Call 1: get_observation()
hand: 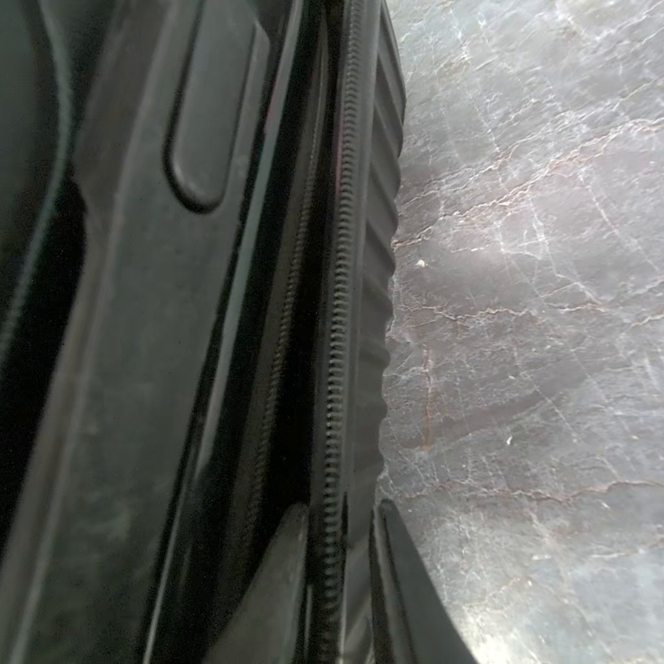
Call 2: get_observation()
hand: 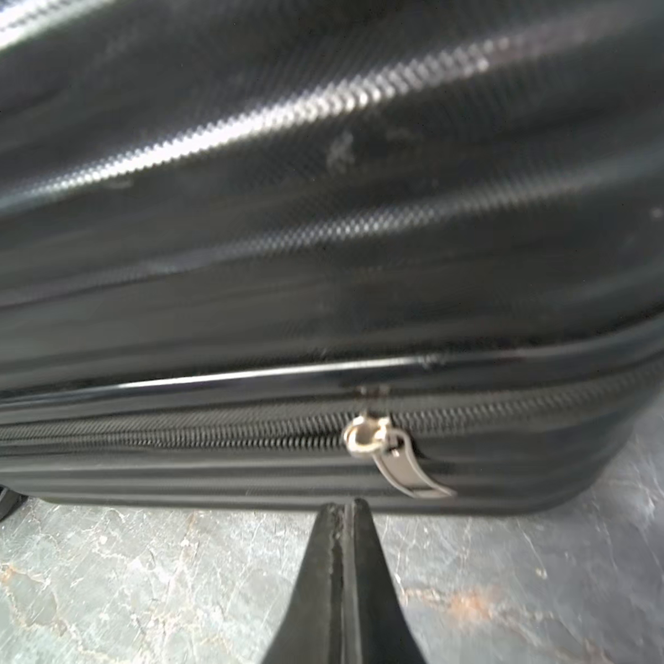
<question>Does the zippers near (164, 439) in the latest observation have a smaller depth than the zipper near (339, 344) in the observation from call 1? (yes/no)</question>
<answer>No</answer>
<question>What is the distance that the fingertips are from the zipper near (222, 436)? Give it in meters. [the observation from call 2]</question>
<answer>0.042 meters</answer>
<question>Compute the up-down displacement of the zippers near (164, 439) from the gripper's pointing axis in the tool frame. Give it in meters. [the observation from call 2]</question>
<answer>0.007 meters up</answer>
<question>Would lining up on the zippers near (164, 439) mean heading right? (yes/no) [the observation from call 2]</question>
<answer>No</answer>
